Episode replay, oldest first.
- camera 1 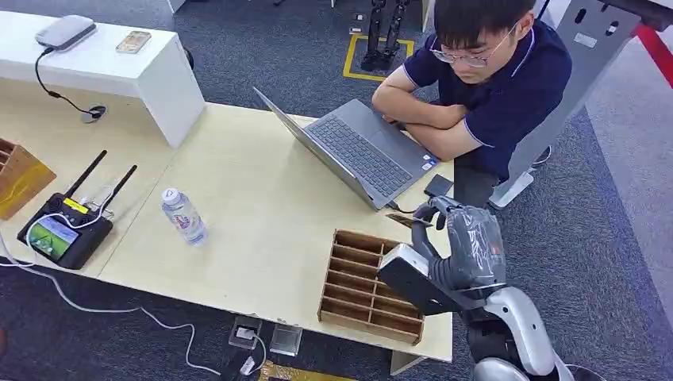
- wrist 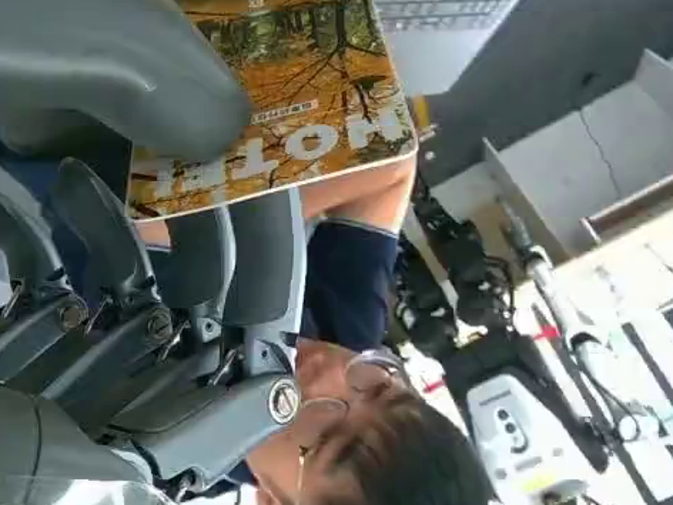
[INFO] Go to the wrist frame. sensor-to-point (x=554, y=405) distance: 162.1 cm
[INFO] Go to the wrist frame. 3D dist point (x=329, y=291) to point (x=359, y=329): 5.3 cm
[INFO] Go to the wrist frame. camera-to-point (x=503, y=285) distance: 176.6 cm
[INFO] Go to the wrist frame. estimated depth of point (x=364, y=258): 67.4 cm
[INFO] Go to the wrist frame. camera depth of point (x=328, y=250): 67.3 cm
